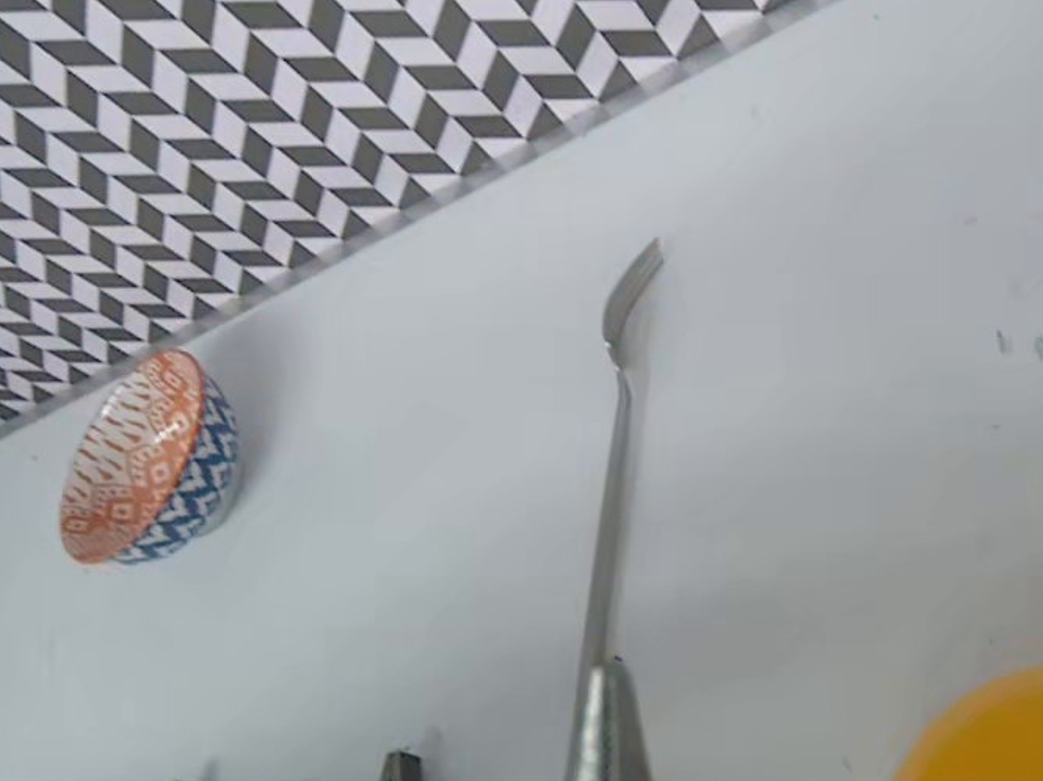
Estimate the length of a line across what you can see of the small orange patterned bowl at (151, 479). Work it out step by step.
Real size ≈ 11.7 cm
Edge pixels: (62, 539), (227, 402)
Apparent size = √((227 - 62)² + (539 - 402)²) = 214 px
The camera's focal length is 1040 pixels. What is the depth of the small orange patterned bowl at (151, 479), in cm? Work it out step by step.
Depth = focal length × real size / apparent size = 1040 × 11.7 / 214 = 56.9 cm
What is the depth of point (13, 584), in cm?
68.2
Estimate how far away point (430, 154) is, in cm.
58.8
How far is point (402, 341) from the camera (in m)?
0.55
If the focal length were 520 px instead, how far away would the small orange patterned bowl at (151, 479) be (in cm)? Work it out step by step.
Depth = focal length × real size / apparent size = 520 × 11.7 / 214 = 28.4 cm
